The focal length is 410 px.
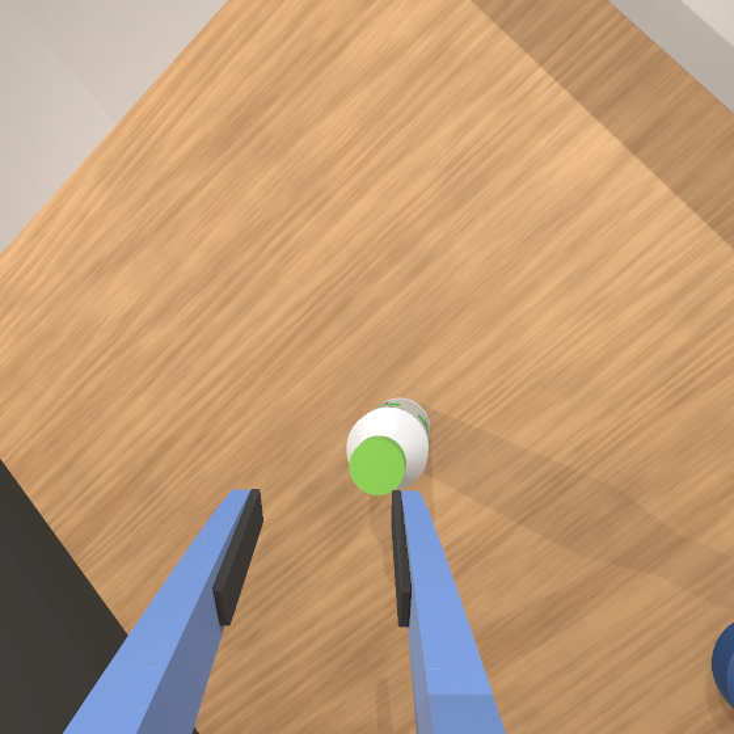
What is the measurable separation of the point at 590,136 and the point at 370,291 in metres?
0.22

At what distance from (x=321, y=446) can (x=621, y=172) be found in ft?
1.12

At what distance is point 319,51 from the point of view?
37.8cm

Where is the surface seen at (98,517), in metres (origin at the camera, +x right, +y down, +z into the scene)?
(-0.271, 0.152, 0.416)

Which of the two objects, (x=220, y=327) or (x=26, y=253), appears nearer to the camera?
(x=220, y=327)

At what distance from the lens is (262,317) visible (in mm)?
387

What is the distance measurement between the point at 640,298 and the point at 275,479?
35.0 cm

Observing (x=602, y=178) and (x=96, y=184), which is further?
(x=96, y=184)

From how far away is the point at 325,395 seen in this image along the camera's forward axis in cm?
37.7

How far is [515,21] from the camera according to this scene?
1.147 feet

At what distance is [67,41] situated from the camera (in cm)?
135.8

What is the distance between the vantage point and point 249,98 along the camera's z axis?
1.278ft

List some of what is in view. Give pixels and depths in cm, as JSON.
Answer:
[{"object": "bottle", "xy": [384, 454], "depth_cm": 22.0}]

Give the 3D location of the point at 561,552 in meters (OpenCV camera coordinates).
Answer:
(0.162, 0.155, 0.344)

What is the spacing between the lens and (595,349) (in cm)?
33.9

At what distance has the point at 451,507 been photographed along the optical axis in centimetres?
35.8

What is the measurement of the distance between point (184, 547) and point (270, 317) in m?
0.24

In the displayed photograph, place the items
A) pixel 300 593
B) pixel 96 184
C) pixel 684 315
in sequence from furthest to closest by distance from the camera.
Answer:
pixel 96 184 > pixel 300 593 > pixel 684 315
